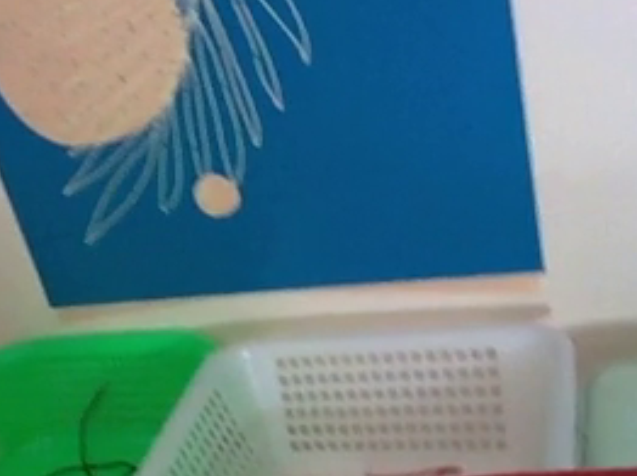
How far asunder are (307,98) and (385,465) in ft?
0.91

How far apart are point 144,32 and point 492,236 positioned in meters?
0.29

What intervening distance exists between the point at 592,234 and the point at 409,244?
12.1 centimetres

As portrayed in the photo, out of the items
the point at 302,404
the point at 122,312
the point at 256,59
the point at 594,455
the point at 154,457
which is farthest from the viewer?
the point at 122,312

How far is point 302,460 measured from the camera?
752mm

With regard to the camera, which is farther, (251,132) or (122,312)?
(122,312)

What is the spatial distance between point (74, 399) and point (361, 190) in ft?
1.10

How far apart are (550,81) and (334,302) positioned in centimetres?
22.8

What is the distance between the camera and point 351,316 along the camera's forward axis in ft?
2.52

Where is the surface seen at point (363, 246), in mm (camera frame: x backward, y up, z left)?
(-735, -7, -31)

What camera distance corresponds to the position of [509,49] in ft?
2.12

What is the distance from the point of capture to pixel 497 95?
66.1cm

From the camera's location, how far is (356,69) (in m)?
0.67

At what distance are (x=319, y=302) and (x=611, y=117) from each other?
9.73 inches

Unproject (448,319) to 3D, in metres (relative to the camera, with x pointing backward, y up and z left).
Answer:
(-0.747, -0.062, -0.095)

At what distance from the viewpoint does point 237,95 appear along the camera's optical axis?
702mm

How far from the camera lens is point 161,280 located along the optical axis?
794 mm

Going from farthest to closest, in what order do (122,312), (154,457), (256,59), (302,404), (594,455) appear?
(122,312) → (302,404) → (256,59) → (154,457) → (594,455)

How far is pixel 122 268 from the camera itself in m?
0.80

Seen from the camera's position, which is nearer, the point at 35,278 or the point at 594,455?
the point at 594,455

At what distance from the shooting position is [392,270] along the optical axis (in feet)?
2.42

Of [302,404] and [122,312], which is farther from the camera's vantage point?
[122,312]

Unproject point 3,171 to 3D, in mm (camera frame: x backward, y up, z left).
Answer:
(-779, 58, 263)
